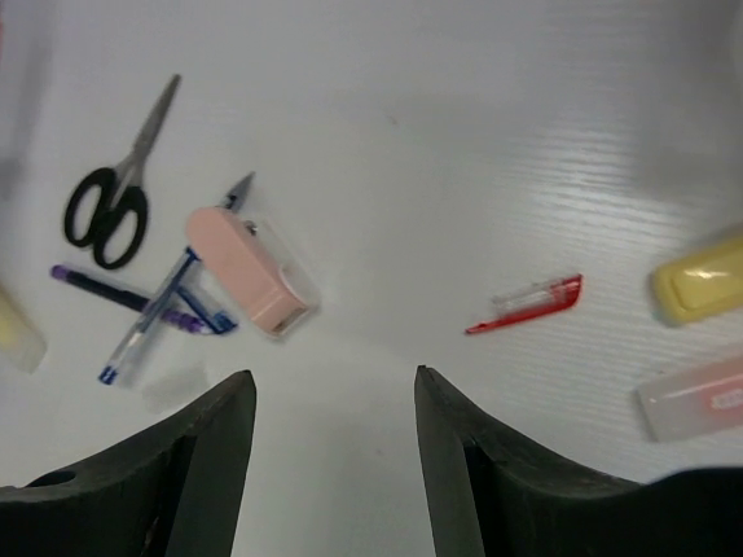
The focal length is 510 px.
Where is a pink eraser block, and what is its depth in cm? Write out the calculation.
Location: (233, 253)
Endpoints: (196, 211), (292, 320)
Apparent span = √((292 − 196)² + (320 − 211)²) = 145 px
True span ≈ 6.4 cm
Distance from the camera = focal length × true span / apparent span = 510 × 6.4 / 145 = 22.5 cm
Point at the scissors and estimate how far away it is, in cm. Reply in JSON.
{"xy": [118, 184], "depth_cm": 29.4}
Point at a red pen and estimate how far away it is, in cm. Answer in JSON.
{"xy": [546, 298], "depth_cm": 21.1}
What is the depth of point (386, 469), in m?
0.235
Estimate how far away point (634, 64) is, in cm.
20.1
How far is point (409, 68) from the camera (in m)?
0.234
